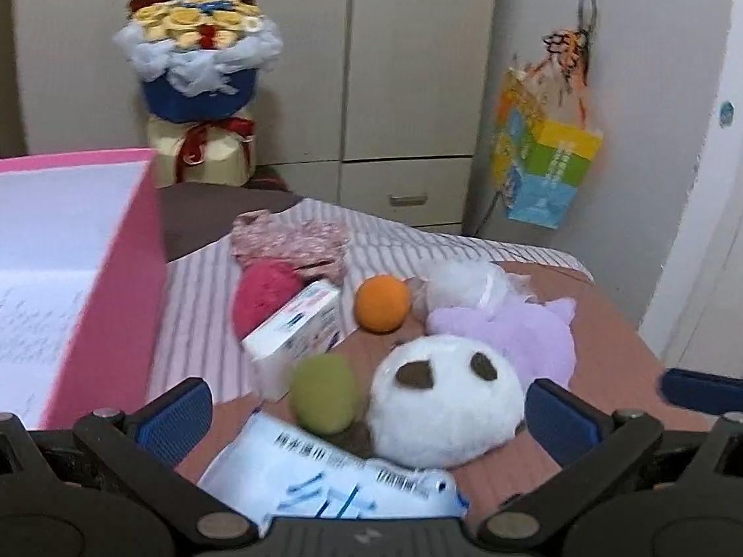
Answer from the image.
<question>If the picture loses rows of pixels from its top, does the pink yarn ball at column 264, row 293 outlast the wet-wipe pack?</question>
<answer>no</answer>
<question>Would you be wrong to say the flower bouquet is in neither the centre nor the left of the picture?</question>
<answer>yes</answer>
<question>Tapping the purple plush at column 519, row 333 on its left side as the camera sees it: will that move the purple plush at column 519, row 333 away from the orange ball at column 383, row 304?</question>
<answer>yes</answer>
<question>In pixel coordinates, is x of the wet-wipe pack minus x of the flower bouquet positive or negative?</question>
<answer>positive</answer>
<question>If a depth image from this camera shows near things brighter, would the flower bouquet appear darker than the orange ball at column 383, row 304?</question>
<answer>yes</answer>
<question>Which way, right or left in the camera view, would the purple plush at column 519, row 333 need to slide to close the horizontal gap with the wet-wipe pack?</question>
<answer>left</answer>
